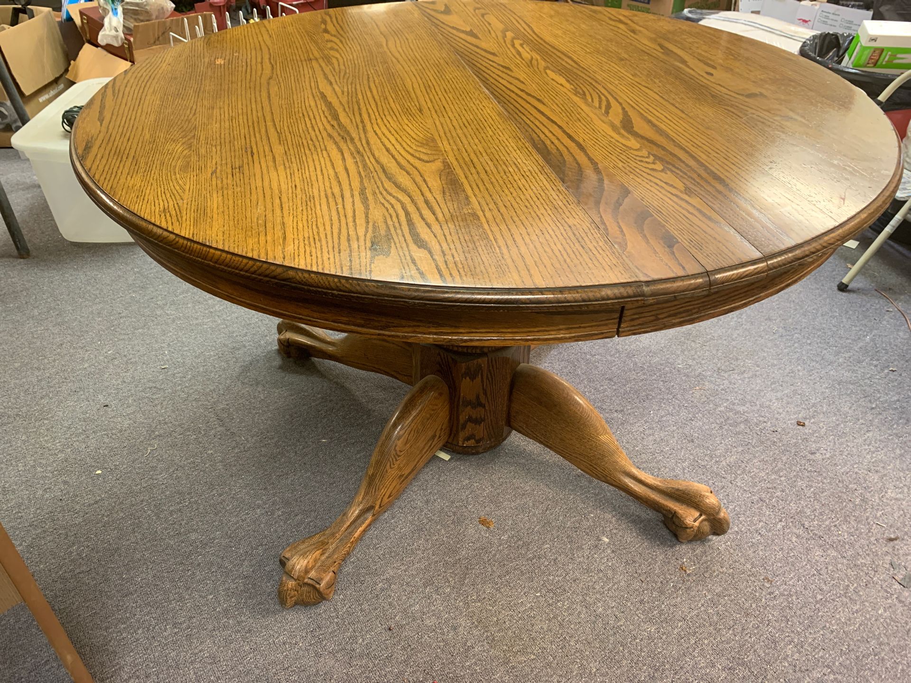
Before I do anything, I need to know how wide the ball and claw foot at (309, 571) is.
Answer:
0.11 meters
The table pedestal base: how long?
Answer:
0.87 meters
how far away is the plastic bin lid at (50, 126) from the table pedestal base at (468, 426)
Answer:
1.46 meters
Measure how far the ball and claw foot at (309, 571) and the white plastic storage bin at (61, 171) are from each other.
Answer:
1.38 meters
